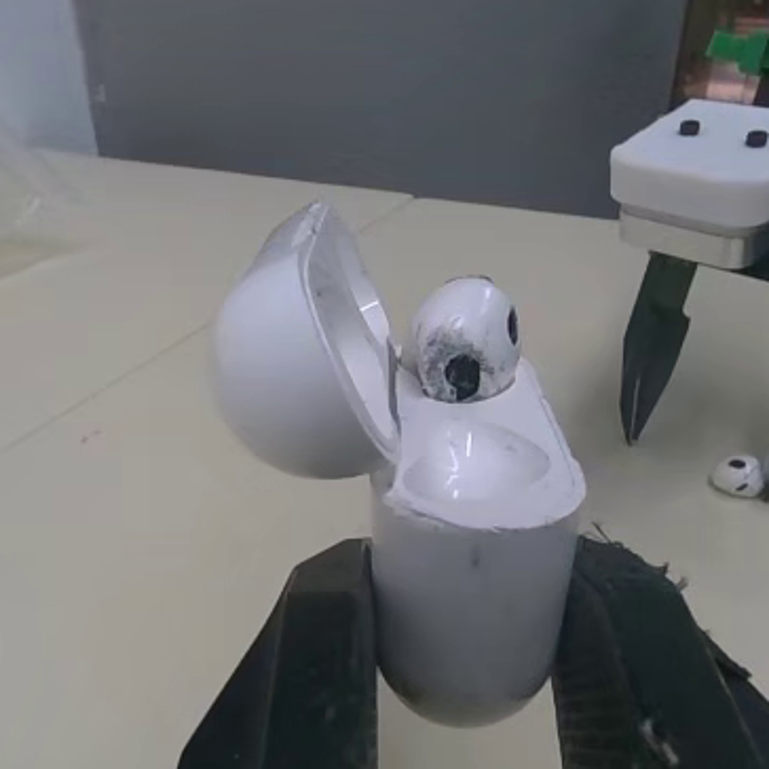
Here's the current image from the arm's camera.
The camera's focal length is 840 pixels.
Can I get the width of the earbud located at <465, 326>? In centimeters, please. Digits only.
1.1
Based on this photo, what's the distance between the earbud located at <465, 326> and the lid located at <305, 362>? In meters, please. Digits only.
0.020
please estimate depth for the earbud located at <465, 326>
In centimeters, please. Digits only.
8.3
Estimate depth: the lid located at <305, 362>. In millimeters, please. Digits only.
71
